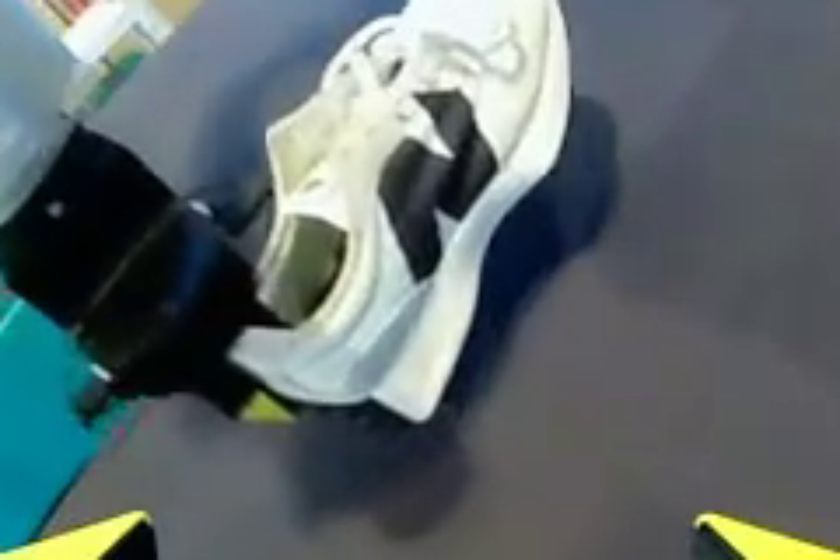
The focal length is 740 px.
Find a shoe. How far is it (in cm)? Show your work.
Location: (439, 110)
Edge pixels: (283, 117), (498, 221)
Apparent size = sqrt((498 - 283)^2 + (221 - 117)^2) = 239 px
Physical size: about 12.6 cm
Distance from the camera = focal length * physical size / apparent size = 740 * 12.6 / 239 = 39.0 cm
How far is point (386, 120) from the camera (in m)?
0.36
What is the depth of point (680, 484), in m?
0.33
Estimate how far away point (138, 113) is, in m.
1.01
